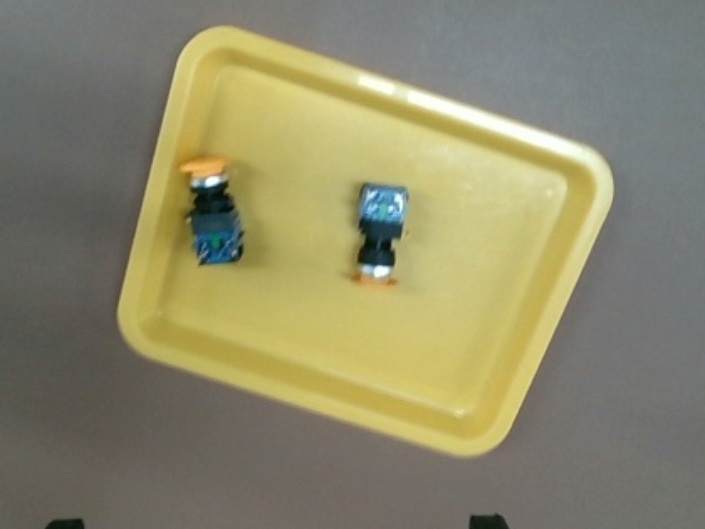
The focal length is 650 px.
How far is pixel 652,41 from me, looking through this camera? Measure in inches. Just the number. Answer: 19
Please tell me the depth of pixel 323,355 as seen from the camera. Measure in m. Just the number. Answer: 0.55
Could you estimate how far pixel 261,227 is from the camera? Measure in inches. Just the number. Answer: 21
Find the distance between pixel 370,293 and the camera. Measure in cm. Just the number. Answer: 53
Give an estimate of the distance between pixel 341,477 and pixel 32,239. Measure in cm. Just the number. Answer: 33
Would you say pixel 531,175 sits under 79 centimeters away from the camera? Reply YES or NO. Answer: YES
